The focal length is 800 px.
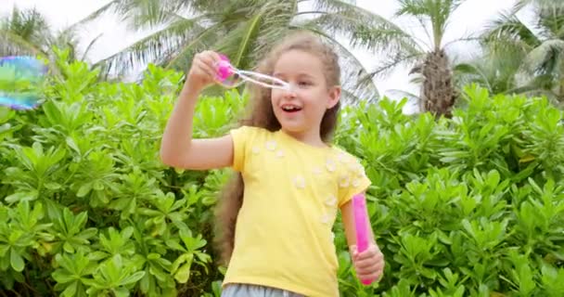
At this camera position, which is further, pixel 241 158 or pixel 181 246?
pixel 181 246

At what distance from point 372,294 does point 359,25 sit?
15.3 m

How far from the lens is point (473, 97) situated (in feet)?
11.3

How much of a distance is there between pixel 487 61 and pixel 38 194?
2161 cm

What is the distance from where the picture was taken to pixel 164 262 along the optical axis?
105 inches

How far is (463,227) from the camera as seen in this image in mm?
2766

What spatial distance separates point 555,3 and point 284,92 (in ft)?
70.5

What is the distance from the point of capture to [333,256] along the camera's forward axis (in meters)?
2.15

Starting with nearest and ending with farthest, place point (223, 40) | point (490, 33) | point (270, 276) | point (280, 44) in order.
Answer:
point (270, 276) < point (280, 44) < point (223, 40) < point (490, 33)

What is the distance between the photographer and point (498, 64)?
22562mm

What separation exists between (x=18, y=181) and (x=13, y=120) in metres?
0.51

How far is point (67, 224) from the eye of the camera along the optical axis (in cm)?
262

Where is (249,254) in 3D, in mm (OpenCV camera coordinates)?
(-83, 275, 2070)

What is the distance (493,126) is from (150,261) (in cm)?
148

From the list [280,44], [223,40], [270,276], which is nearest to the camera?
[270,276]

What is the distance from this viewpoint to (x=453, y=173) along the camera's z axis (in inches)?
117

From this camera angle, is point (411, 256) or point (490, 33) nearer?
point (411, 256)

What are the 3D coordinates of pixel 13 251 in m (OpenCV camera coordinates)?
(-0.85, 0.33, 2.54)

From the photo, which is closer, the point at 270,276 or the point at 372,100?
the point at 270,276

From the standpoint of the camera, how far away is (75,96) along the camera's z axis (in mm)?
3215

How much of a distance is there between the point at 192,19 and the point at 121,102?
15833mm

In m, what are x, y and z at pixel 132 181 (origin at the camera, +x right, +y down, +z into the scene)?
(-0.51, 0.11, 2.70)

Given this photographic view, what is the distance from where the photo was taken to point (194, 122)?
121 inches
